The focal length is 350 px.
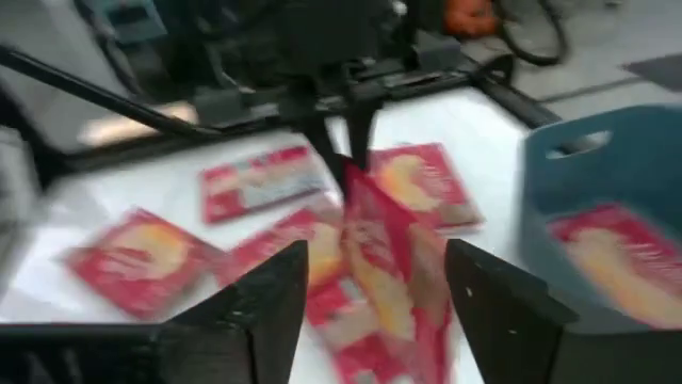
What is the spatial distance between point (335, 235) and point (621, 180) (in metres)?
0.309

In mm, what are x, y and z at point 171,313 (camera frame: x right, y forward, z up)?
(-170, 340, -119)

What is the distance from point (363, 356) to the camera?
27.5 centimetres

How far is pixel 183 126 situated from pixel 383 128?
0.310 metres

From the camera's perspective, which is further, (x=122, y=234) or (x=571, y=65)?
(x=571, y=65)

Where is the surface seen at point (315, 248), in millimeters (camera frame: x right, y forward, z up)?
(-28, 369, -58)

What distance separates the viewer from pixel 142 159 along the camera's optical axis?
0.546m

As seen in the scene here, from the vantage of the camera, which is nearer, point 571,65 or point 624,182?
point 624,182

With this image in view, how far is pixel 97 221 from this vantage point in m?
0.453

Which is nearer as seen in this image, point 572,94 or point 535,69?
point 572,94

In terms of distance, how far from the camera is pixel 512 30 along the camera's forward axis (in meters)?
2.690

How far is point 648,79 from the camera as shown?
79.45 inches

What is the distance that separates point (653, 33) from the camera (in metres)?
2.414

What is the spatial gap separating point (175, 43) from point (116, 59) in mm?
405

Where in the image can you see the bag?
(386, 266)

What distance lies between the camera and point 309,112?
215 mm

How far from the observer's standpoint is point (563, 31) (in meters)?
2.429

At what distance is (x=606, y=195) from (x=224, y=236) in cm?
43.2
